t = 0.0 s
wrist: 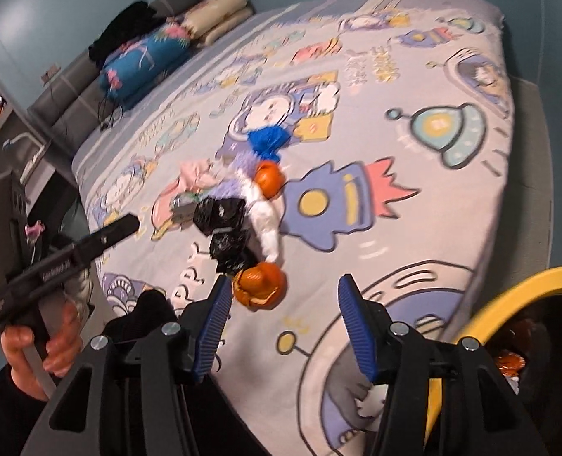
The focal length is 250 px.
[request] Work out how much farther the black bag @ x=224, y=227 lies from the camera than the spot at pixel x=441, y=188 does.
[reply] Depth difference is 7.1 cm.
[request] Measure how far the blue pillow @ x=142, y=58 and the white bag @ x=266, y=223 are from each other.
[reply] About 147.5 cm, straight-line.
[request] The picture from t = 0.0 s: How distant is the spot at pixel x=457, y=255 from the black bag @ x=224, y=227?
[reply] About 29.1 cm apart.
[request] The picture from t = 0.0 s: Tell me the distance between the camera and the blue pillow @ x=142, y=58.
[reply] Looks like 107.6 cm.
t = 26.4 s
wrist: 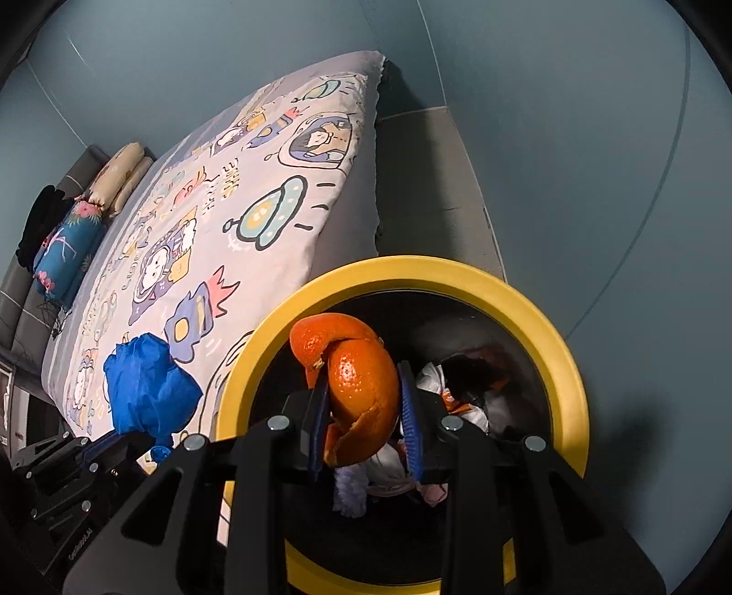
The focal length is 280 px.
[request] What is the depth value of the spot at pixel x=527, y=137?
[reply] Roughly 34.4 cm from the viewpoint.
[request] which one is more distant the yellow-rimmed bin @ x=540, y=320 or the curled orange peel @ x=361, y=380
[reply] The more distant is the yellow-rimmed bin.
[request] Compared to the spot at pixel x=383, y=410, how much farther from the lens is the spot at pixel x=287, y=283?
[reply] Depth difference is 25.0 cm.
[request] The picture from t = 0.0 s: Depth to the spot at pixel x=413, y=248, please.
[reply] That's 25.0 cm.
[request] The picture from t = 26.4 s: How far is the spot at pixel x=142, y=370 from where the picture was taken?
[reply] Approximately 10.4 cm.
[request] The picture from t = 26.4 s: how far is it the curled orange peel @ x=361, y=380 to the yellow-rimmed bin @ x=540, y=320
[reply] The distance is about 12.9 cm.
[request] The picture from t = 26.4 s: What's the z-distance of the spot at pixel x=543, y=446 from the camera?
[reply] The spot at pixel x=543, y=446 sits about 6.1 cm away.
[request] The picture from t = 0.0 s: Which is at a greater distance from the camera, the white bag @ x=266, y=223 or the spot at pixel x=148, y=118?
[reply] The spot at pixel x=148, y=118 is the farther one.
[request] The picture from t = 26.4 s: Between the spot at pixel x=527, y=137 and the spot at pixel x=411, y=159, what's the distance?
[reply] It comes to 86.8 cm.
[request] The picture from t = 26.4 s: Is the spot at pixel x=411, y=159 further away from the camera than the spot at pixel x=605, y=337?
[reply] Yep.
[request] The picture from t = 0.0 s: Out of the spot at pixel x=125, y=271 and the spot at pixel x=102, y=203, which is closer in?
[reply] The nearer one is the spot at pixel x=125, y=271.
